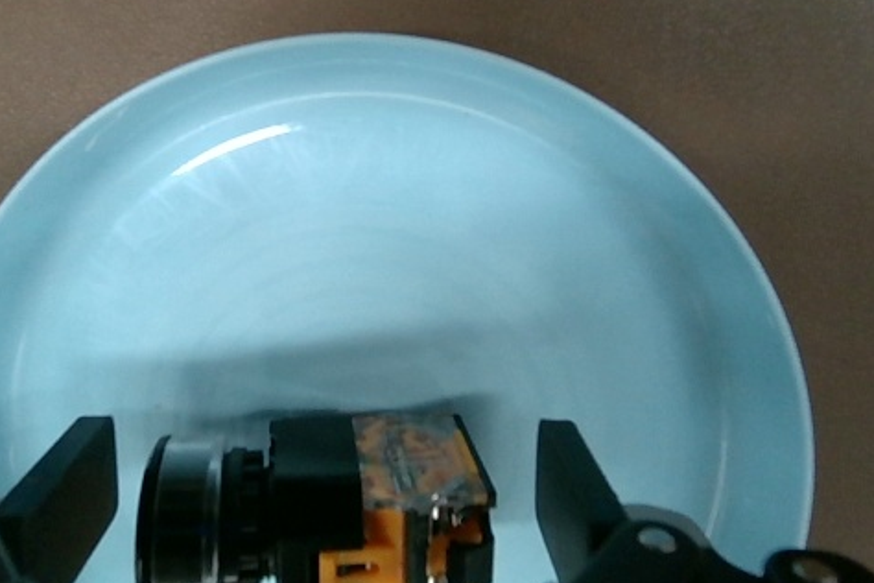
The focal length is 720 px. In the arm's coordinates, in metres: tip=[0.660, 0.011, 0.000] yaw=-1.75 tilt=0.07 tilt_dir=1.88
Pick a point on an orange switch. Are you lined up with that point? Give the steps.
Orange switch: pixel (329, 513)
Where the gripper would land: (326, 459)
Gap right in the picture ≈ 0.004 m
Gap up in the picture ≈ 0.004 m
Picture right, in the arm's axes = (cos(yaw), sin(yaw)) = (cos(-1.75), sin(-1.75)) = (-0.178, -0.984)
Picture up, in the arm's axes = (-sin(yaw), cos(yaw)) = (0.984, -0.178)
Move = gap right · picture right + gap up · picture up = 0.004 · (-0.178, -0.984) + 0.004 · (0.984, -0.178) = (0.003, -0.005) m
Target = tip + move = (0.660, 0.011) + (0.003, -0.005) = (0.663, 0.006) m
Length of the move = √(0.003² + (-0.005)²) = 0.006 m
Lined up (within 0.02 m)? 0.006 < 0.02, so yes
